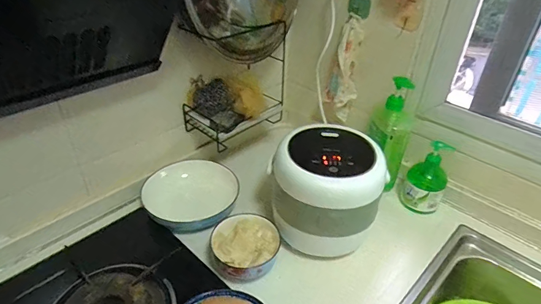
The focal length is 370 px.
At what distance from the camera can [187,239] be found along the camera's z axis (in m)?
0.712

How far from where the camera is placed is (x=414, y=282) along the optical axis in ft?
2.196

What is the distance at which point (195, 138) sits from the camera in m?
0.880

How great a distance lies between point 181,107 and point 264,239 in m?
0.360

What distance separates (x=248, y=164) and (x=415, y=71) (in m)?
0.473

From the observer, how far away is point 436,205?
0.796m

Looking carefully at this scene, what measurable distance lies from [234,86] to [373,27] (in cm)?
33.8

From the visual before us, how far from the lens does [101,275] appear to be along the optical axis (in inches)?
24.15

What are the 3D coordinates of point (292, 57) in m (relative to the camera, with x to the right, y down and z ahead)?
(0.065, -0.273, 1.061)

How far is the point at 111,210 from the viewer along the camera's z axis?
78.0 centimetres

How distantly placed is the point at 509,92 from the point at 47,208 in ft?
2.961

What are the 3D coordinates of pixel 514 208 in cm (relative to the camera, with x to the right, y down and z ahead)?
(50.5, 11.8, 75.9)

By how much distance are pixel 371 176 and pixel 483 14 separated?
37.4 cm

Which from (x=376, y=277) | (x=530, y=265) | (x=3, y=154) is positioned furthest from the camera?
(x=530, y=265)

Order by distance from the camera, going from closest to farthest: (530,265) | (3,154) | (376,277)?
1. (3,154)
2. (376,277)
3. (530,265)

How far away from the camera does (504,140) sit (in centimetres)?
74.9

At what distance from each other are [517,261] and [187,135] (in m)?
0.760

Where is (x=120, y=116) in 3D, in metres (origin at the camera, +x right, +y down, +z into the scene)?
(-0.301, -0.072, 0.736)

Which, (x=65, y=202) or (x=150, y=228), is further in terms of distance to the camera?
(x=150, y=228)

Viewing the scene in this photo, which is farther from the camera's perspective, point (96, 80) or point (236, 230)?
point (236, 230)

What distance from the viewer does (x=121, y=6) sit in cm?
52.8

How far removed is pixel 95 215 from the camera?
2.487 feet

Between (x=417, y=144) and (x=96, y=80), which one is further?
(x=417, y=144)
